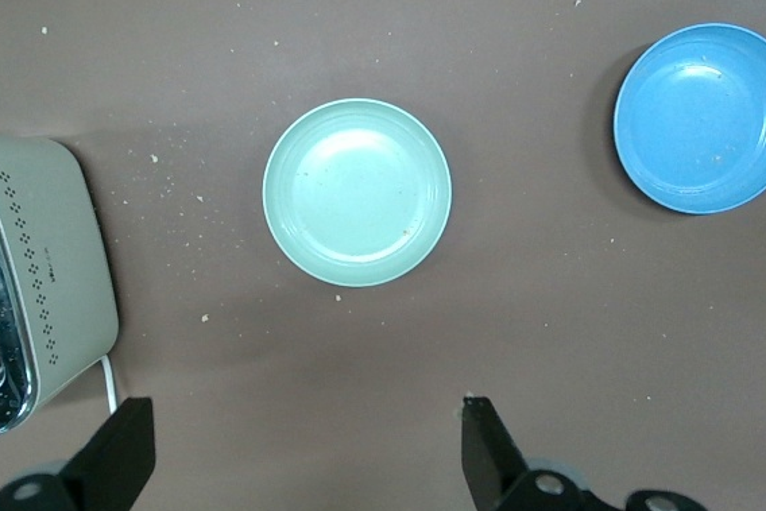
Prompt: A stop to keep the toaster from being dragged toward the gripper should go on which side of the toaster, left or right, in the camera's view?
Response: right

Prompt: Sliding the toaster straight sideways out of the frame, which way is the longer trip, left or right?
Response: right

